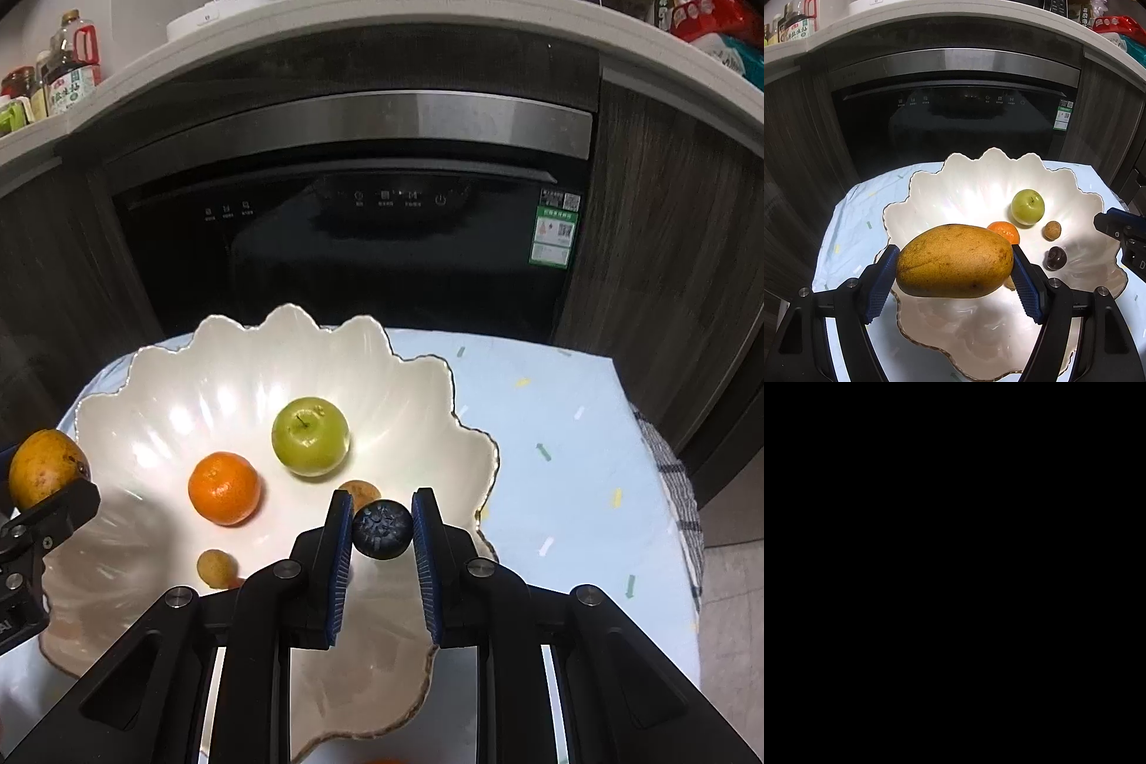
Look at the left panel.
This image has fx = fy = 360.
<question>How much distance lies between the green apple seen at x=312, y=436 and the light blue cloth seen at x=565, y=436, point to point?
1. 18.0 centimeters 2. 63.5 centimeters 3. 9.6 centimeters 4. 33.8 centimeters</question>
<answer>1.</answer>
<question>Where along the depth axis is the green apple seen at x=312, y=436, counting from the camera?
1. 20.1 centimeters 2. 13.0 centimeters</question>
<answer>1.</answer>
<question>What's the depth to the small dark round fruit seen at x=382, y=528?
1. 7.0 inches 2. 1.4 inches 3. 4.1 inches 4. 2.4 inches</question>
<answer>3.</answer>
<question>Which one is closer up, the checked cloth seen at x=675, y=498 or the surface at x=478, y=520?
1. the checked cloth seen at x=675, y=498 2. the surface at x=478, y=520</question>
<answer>2.</answer>
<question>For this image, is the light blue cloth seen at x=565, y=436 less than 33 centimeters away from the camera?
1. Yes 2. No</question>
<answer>1.</answer>
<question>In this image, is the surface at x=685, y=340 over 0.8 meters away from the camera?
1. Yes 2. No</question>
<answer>2.</answer>
